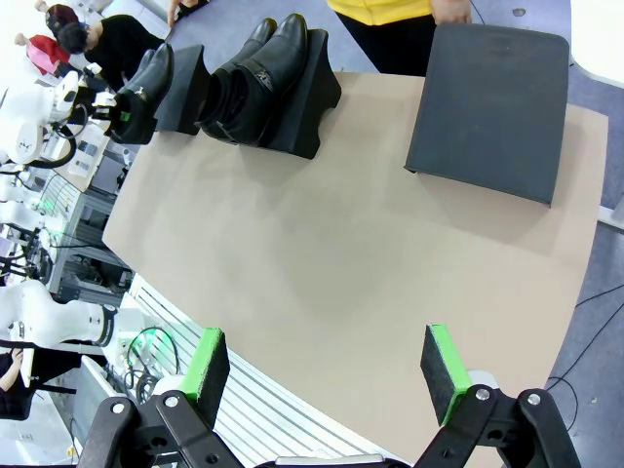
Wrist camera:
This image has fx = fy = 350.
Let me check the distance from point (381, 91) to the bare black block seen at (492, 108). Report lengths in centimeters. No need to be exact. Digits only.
26
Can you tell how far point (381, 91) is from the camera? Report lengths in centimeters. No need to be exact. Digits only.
62
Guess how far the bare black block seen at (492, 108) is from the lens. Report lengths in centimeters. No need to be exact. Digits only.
41
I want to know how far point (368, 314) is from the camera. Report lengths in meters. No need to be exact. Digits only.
0.52
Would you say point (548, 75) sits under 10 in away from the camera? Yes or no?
no
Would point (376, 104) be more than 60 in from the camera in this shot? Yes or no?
no
